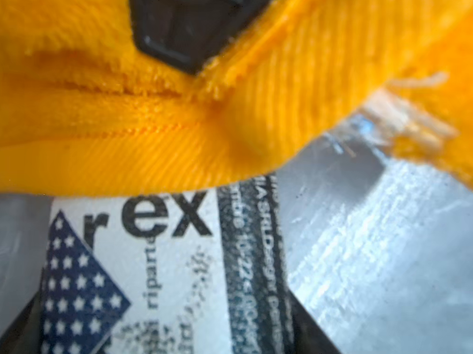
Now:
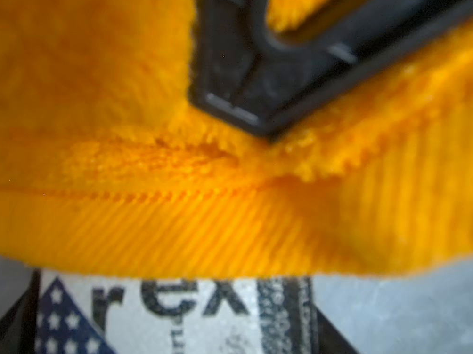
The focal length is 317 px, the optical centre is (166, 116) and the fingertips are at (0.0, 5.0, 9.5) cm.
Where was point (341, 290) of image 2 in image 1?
[324, 252]
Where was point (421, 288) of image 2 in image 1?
[406, 253]
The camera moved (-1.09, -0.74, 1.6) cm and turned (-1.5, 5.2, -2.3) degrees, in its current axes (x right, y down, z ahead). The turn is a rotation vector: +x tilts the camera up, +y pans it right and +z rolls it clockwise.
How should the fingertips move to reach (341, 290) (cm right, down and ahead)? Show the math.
Same point in image 1: (324, 252)
Lens distortion: small
Without the rotation = (324, 252) rotated by (1.5, -5.2, 2.3) degrees = (283, 243)
Disparity in x = 283 − 341 = -58 px
Pixels from centre = 283 − 166 = 117 px
Depth = (focal length × move right − pixels from centre × move ahead) / disparity = (317 × (-1.09) − 117 × 1.6) / (-58) = (-345.53 − 187.2) / (-58) = -532.73 / (-58) = 9.2 cm
Right of the camera ≈ 5.1 cm
Down from the camera ≈ 4.7 cm
From the fingertips = (right, down, depth) − fingertips = (5.1, 4.7, 9.2) − (0.0, 5.0, 9.5) = (5.1, -0.3, -0.3) cm
Between the fingers? no
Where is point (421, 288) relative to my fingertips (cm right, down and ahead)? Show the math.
Same point in image 1: (406, 253)
Lens distortion: small
Without the rotation = (406, 253) rotated by (1.5, -5.2, 2.3) degrees = (356, 244)
Disparity in x = 356 − 421 = -65 px
Pixels from centre = 356 − 166 = 190 px
Depth = (focal length × move right − pixels from centre × move ahead) / disparity = (317 × (-1.09) − 190 × 1.6) / (-65) = (-345.53 − 304) / (-65) = -649.53 / (-65) = 10.0 cm
Right of the camera ≈ 8.1 cm
Down from the camera ≈ 5.1 cm
From the fingertips = (right, down, depth) − fingertips = (8.1, 5.1, 10.0) − (0.0, 5.0, 9.5) = (8.1, 0.1, 0.5) cm
Between the fingers? no
